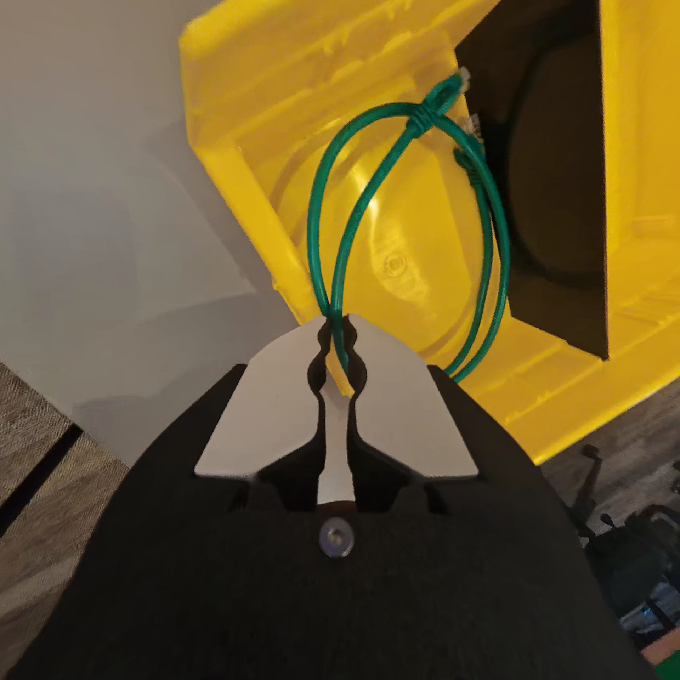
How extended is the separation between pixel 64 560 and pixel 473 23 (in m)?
1.640

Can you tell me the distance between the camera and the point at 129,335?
0.175m

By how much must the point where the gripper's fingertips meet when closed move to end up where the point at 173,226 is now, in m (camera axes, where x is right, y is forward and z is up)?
(-0.093, 0.017, 0.054)

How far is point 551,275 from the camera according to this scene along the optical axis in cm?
17.8

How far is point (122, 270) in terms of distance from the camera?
0.162 meters

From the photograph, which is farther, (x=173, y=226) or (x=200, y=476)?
(x=173, y=226)

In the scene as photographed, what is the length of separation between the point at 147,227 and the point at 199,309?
0.051 m

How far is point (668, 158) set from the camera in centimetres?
19.6

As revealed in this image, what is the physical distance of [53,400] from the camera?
0.575 feet

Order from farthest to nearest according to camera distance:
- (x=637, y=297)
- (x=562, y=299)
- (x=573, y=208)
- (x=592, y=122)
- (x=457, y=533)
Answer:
(x=637, y=297) > (x=562, y=299) > (x=573, y=208) > (x=592, y=122) > (x=457, y=533)

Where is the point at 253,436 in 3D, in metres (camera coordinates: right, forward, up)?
(-0.021, 0.071, -0.024)

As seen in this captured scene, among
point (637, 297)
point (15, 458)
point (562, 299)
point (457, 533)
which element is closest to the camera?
point (457, 533)

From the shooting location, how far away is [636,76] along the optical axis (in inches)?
7.31

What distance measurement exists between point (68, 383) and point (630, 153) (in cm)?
41.2

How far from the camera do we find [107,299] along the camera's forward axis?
16.5 centimetres

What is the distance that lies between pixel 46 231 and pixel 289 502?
0.704 feet

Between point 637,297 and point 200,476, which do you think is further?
point 637,297

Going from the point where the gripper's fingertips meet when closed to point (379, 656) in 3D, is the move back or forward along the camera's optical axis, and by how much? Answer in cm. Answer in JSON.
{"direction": "back", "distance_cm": 10.6}

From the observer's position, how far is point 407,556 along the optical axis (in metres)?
0.047

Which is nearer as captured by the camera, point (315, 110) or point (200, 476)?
point (200, 476)

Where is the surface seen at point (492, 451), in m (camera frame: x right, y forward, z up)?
(0.036, 0.068, -0.027)

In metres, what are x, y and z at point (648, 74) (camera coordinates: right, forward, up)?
(0.197, 0.182, 0.169)

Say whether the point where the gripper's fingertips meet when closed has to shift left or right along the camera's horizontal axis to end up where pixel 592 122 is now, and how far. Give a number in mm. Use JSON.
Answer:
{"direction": "right", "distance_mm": 108}

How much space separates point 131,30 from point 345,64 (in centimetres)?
10.2

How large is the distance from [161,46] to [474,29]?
0.152m

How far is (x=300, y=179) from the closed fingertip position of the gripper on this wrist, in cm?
8.9

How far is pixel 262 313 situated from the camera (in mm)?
192
